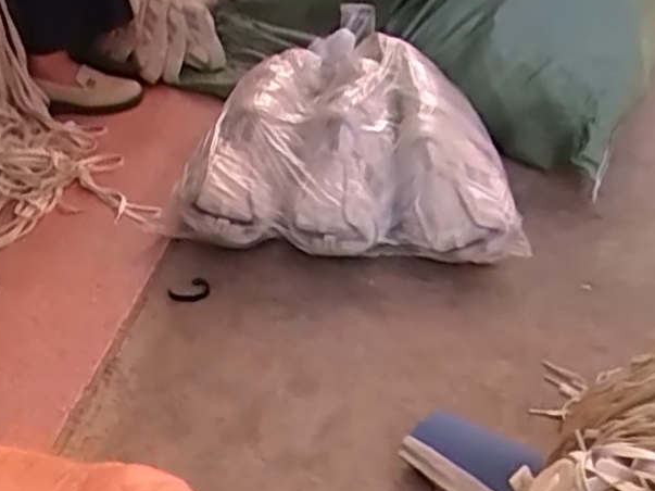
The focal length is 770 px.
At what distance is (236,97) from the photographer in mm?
1219

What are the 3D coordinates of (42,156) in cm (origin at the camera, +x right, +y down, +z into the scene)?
(-49.2, -15.3, 133.1)

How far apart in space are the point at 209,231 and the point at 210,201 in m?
0.043

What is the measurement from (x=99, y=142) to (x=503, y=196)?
796 millimetres

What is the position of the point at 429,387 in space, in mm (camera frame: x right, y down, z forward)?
(122, 170, 922)

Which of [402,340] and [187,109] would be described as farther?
[187,109]

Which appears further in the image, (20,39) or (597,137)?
(20,39)

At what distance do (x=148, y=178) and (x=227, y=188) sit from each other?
0.318 meters

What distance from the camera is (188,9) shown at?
167.4cm

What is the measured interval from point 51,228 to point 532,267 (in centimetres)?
77.8

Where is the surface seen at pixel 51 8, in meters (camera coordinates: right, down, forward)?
(-0.513, -0.441, 1.442)

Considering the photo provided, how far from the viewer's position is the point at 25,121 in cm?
146.8

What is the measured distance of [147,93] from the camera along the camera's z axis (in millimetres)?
1609

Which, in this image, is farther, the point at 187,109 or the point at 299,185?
the point at 187,109

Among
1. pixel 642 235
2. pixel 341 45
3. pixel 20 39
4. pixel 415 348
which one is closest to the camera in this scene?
pixel 415 348

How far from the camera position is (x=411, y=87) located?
3.842ft

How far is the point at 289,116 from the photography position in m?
1.168

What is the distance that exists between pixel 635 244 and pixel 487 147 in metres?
0.265

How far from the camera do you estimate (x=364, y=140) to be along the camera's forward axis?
1092 millimetres

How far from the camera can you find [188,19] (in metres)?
1.688

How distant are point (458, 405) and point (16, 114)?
103.1 cm

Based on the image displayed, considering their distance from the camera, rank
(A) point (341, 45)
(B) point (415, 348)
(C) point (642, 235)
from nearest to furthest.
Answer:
(B) point (415, 348)
(C) point (642, 235)
(A) point (341, 45)

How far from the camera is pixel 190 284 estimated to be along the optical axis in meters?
1.109
